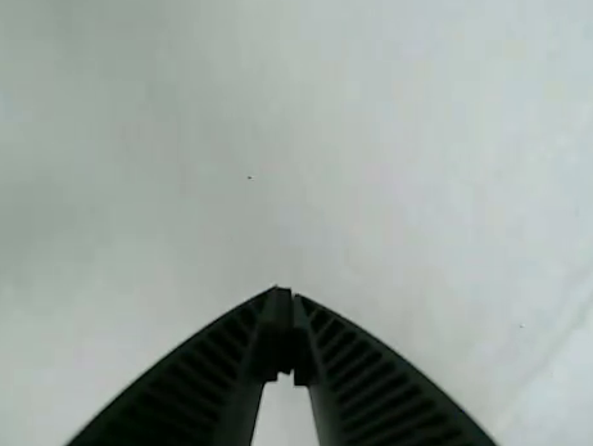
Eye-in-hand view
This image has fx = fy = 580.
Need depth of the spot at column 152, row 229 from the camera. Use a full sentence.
Relative to the camera, the spot at column 152, row 229 sits at a depth of 0.212m.
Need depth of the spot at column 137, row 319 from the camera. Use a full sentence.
Relative to the camera, the spot at column 137, row 319 sits at a depth of 0.224m.
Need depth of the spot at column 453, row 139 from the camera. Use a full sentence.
Relative to the camera, the spot at column 453, row 139 sits at a depth of 0.193m.
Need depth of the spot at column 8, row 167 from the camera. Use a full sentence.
Relative to the camera, the spot at column 8, row 167 sits at a depth of 0.210m.
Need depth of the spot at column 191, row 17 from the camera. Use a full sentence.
Relative to the camera, the spot at column 191, row 17 sits at a depth of 0.189m.
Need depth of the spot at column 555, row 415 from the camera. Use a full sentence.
Relative to the camera, the spot at column 555, row 415 sits at a depth of 0.220m.
